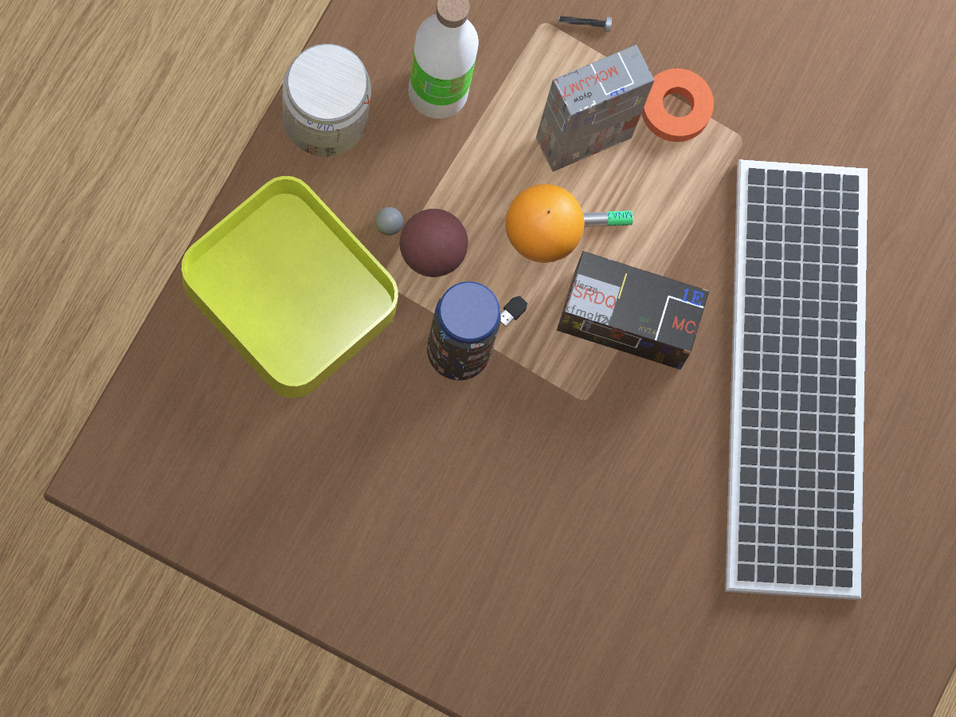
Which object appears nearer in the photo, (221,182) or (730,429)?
(730,429)

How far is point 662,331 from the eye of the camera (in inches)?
105.36

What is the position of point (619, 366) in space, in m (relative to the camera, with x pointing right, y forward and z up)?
(0.138, 2.739, -0.007)

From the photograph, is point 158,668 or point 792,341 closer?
point 792,341

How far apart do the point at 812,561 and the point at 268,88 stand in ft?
4.070

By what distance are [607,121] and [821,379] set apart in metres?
0.329

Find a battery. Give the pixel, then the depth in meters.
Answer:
(608, 218), 2.759 meters

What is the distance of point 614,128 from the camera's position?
2731mm

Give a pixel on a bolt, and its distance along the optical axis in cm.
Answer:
(588, 21), 281.3 cm

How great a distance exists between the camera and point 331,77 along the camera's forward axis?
2.678m

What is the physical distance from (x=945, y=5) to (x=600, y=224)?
43.4 cm

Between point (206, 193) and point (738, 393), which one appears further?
point (206, 193)

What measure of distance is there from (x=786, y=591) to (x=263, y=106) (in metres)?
1.234

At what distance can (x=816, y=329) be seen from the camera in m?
2.745

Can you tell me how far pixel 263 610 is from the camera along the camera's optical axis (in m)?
2.655

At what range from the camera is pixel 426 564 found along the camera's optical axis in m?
2.677

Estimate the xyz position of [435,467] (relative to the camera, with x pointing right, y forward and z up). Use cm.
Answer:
(-4.1, 270.0, -10.5)

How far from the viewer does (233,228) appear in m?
2.738

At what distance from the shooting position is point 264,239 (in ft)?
8.990
